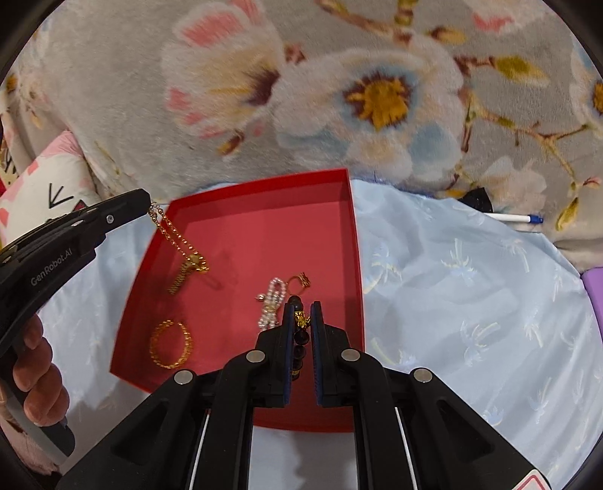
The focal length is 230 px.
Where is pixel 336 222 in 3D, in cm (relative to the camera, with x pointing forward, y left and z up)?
(26.0, -3.8, 3.5)

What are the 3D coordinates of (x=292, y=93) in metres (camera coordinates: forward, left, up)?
(0.205, 0.012, 0.169)

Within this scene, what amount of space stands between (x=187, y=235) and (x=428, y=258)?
12.10 inches

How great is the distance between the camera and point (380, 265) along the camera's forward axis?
0.226 metres

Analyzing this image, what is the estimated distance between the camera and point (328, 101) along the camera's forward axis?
20.5cm

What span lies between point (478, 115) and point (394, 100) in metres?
0.097

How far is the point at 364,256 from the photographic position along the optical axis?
0.233 meters

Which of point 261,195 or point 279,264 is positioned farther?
point 261,195

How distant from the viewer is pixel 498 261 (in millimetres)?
186

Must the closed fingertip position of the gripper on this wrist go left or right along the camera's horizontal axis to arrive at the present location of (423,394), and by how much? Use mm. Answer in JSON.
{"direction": "right", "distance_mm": 34}

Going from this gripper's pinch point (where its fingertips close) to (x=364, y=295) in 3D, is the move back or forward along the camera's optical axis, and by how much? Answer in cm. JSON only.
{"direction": "forward", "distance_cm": 8.4}

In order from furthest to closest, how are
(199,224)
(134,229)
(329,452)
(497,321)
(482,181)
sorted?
1. (134,229)
2. (199,224)
3. (482,181)
4. (497,321)
5. (329,452)

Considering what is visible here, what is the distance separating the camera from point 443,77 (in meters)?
0.142

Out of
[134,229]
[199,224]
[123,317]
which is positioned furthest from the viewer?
[134,229]

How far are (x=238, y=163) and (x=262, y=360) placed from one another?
30.2cm

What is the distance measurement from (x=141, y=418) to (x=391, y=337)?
0.647ft

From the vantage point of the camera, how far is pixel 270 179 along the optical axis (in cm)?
25.5

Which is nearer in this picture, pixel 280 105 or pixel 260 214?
pixel 280 105

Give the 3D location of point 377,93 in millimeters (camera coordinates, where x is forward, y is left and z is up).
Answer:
(182, -73, 157)

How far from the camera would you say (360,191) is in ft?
0.899

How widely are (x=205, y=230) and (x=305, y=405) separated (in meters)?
0.250

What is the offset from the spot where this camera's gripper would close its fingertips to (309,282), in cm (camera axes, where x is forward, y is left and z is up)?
(9.5, -0.5, 0.8)

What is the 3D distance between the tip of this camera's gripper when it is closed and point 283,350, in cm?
5.0

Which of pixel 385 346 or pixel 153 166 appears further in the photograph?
pixel 153 166

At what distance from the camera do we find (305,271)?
23.4 centimetres

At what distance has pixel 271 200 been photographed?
0.926 ft

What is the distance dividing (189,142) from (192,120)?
0.140 feet
